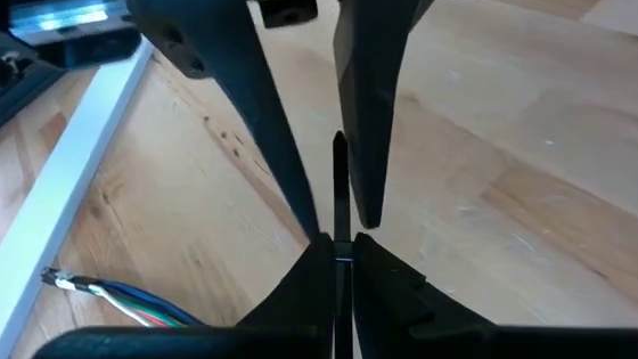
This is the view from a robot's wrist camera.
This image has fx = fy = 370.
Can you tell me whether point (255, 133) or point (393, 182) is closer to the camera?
point (255, 133)

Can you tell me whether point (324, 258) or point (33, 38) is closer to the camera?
point (324, 258)

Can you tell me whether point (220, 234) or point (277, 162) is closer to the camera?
point (277, 162)

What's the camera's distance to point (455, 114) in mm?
193 mm

